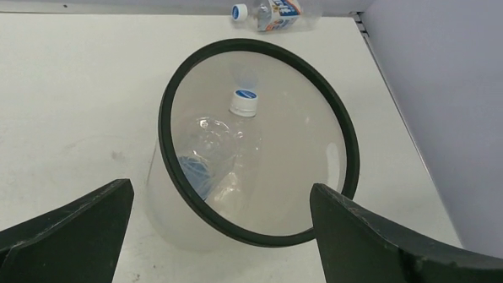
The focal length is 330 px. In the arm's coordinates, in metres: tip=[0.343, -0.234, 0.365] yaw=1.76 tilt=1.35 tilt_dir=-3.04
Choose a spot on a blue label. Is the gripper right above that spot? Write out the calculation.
Blue label: at (245, 94)
Spot straight below the gripper: (132, 266)
Gap right in the image ≈ 0.080 m
Gap up in the image ≈ 0.171 m
Image right, in the arm's axes = (cos(yaw), sin(yaw)) = (cos(1.76), sin(1.76)) = (-0.188, 0.982)
Image up, in the arm's axes = (-sin(yaw), cos(yaw)) = (-0.982, -0.188)
Move = gap right × image right + gap up × image up = 0.080 × (-0.188, 0.982) + 0.171 × (-0.982, -0.188) = (-0.183, 0.046) m
Goal = tip + move = (0.343, -0.234) + (-0.183, 0.046) = (0.160, -0.188) m
Distance to move = √((-0.183)² + 0.046²) = 0.189 m
Lined up (within 0.02 m)? 0.189 ≥ 0.02, so no
